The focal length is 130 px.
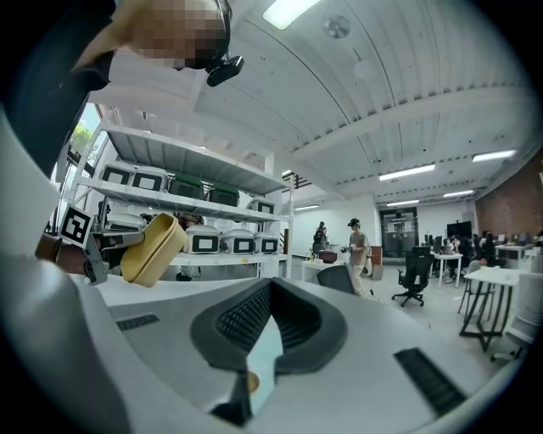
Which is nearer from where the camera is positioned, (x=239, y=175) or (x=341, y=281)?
(x=341, y=281)

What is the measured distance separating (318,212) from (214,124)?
15.601ft

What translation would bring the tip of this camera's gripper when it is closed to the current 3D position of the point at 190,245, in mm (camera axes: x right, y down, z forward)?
(-648, 193, 821)

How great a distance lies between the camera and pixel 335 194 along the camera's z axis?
3773 mm

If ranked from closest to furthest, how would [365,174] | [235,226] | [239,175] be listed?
[239,175] → [365,174] → [235,226]

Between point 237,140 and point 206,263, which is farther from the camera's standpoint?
point 237,140

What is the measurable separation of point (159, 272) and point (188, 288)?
1203 millimetres

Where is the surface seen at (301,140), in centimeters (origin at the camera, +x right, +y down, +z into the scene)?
(53.9, -131.7, 202.3)

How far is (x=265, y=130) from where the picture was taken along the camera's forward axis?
73.31 inches

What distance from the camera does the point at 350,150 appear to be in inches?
81.30

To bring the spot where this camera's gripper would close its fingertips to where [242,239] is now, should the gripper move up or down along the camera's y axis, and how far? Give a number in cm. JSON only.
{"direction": "down", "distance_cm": 18.5}

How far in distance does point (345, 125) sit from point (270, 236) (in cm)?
196.1

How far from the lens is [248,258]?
1061 millimetres

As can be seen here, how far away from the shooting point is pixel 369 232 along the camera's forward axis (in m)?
3.650

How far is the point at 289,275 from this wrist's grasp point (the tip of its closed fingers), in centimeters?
141.1

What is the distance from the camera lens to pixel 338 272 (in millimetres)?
1013

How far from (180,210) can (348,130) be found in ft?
8.101

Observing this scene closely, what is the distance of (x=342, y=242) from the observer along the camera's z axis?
4.220 m

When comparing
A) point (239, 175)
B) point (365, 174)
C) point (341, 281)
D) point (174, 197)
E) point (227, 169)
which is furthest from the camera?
point (365, 174)

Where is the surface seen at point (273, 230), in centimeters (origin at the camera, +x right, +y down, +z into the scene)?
(3.8, 21.1, 179.3)

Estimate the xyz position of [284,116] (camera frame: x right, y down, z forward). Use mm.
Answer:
(196, -1413, 1555)

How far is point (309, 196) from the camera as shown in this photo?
14.373ft

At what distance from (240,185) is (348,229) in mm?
4175

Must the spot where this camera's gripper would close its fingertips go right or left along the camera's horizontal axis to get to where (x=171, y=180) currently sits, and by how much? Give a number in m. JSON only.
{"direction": "left", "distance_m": 0.789}

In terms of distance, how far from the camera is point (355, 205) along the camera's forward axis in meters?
4.131

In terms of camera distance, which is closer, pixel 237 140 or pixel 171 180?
pixel 171 180

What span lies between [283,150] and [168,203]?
204.4 centimetres
